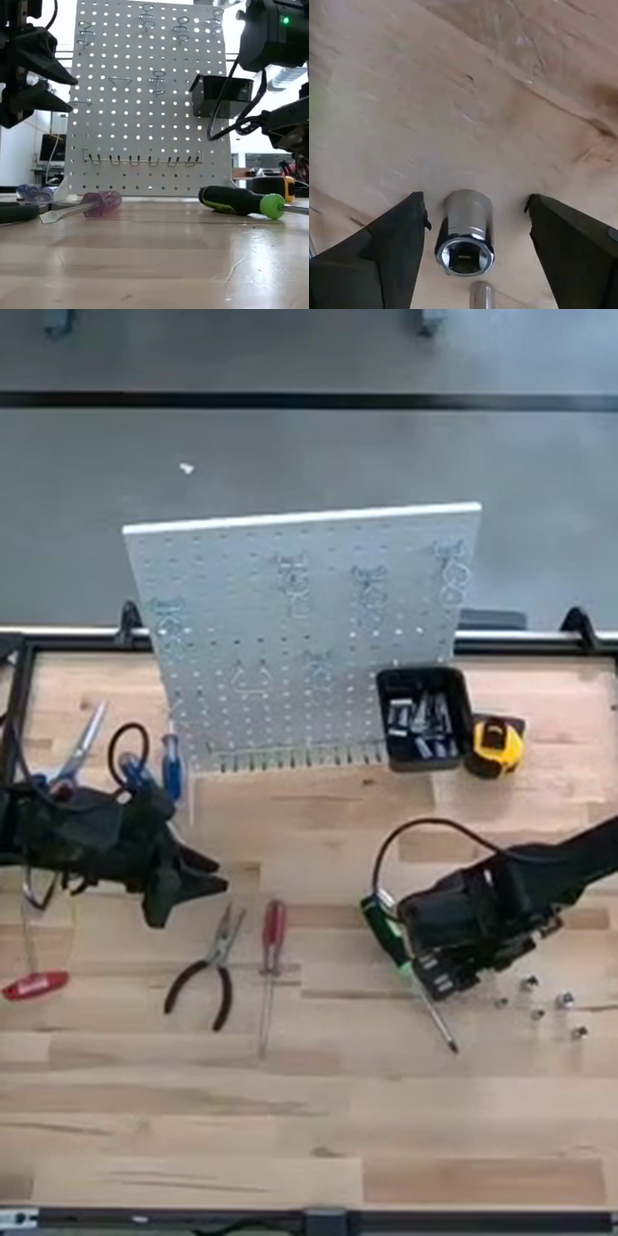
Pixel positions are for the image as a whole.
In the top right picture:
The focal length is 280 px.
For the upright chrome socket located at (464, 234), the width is 19 mm.
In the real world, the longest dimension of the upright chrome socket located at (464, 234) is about 31 mm.
